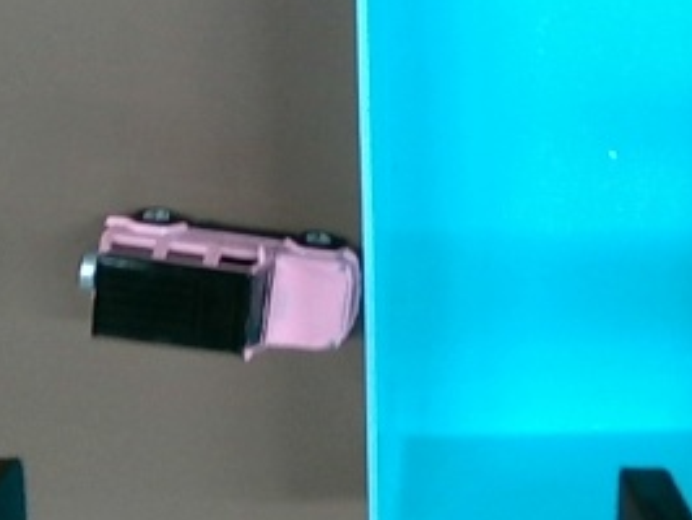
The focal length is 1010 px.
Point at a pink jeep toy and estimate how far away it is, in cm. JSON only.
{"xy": [173, 282], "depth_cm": 46.0}
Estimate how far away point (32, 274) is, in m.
0.507
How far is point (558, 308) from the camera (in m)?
0.518
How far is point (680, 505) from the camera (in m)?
0.135
